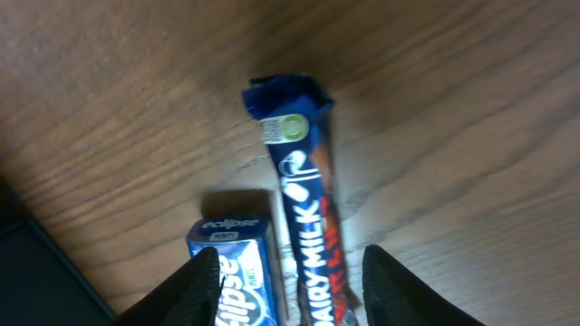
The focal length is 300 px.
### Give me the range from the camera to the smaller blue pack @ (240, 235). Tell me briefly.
13.7 cm from the camera.

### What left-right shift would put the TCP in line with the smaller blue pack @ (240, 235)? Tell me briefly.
Roughly 2.2 cm left.

